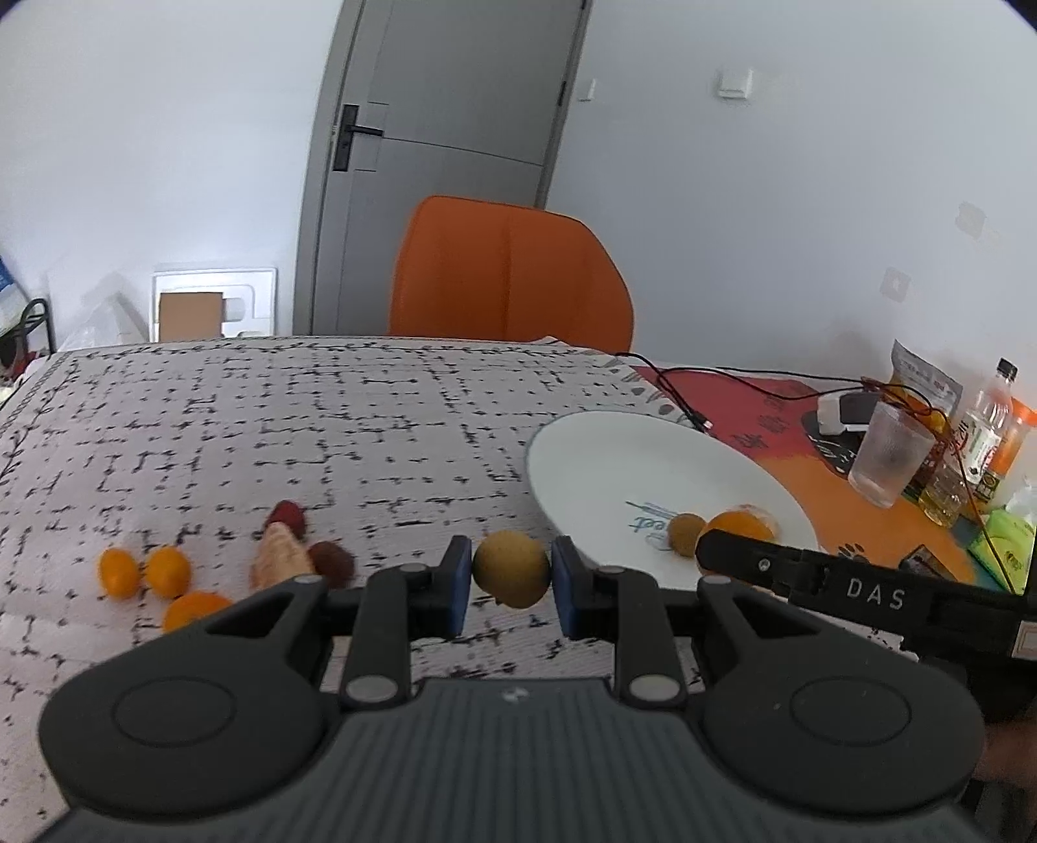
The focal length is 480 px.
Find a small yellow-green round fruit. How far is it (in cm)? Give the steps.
Location: (509, 566)
Opposite edges: (495, 597), (530, 538)
Size in the image = √((530 - 495)² + (597 - 538)²) = 69 px
Physical size ≈ 2.0 cm
Distance from the camera = focal length × physical size / size in the image = 480 × 2.0 / 69 = 13.9 cm
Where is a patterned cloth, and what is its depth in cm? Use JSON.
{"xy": [397, 443], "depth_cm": 33.5}
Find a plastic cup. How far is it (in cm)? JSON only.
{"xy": [894, 446], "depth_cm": 40.8}
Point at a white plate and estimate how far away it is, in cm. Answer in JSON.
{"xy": [610, 478], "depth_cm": 34.2}
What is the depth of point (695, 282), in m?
1.091
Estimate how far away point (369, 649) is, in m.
0.069
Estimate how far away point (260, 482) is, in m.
0.264
